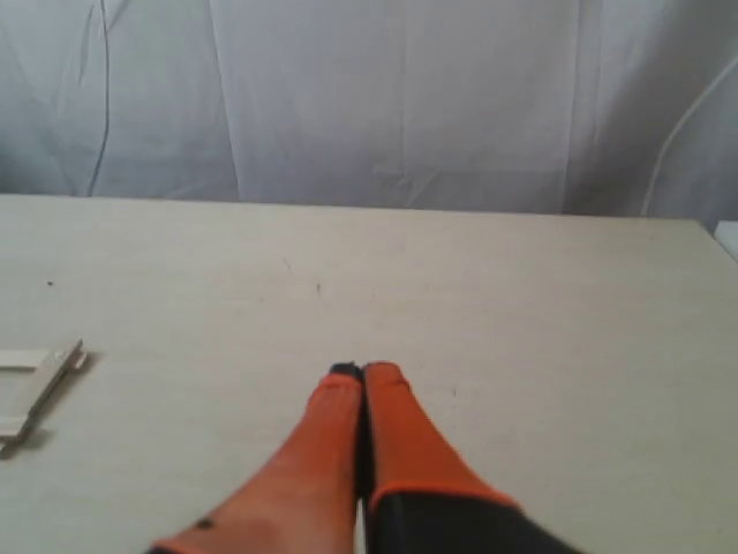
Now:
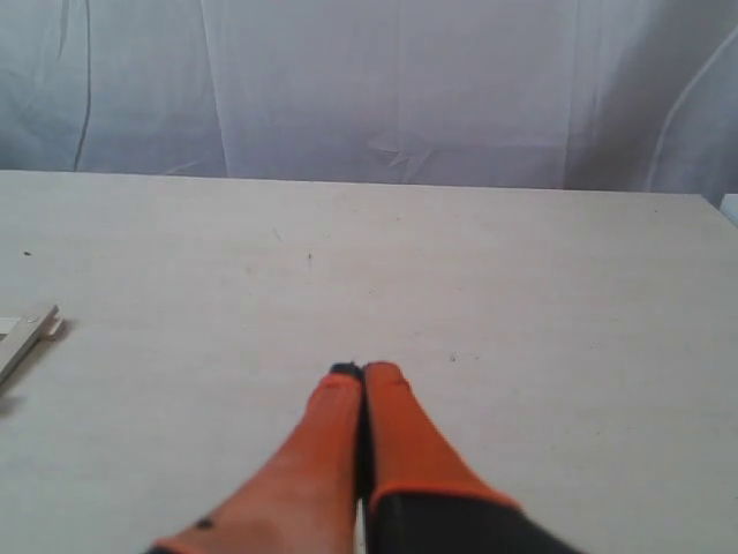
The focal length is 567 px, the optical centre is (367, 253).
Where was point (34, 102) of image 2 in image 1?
[53, 126]
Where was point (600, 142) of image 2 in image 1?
[599, 167]
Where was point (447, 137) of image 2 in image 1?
[451, 162]
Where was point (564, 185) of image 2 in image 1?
[563, 209]
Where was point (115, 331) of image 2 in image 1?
[137, 363]
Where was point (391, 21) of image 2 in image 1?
[397, 52]
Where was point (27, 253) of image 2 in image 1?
[50, 283]
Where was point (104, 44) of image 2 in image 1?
[121, 72]
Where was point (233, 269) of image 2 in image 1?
[246, 299]
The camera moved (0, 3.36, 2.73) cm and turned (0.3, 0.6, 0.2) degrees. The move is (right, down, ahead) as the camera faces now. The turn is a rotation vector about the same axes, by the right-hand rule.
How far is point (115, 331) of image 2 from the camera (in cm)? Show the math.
Same point in image 1: (137, 363)
Lens distortion: small
Corrected for the turn = (137, 363) rotated by (-0.3, -0.6, -0.2) degrees = (130, 367)
Parallax in y = 367 - 331 = 36 px
Pixels from centre = 367 - 253 = 114 px
Depth = (focal length * move down - pixels from centre * move ahead) / parallax = (567 * 3.36 - 114 * 2.73) / 36 = (1905.12 - 311.22) / 36 = 1593.9 / 36 = 44.3 cm
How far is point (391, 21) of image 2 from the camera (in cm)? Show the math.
Same point in image 1: (397, 52)
Lens distortion: small
Corrected for the turn = (397, 52) rotated by (-0.3, -0.6, -0.2) degrees = (390, 55)
Parallax in y = 55 - 21 = 34 px
Pixels from centre = 55 - 253 = -198 px
Depth = (focal length * move down - pixels from centre * move ahead) / parallax = (567 * 3.36 - (-198) * 2.73) / 34 = (1905.12 - (-540.54)) / 34 = 2445.66 / 34 = 71.9 cm
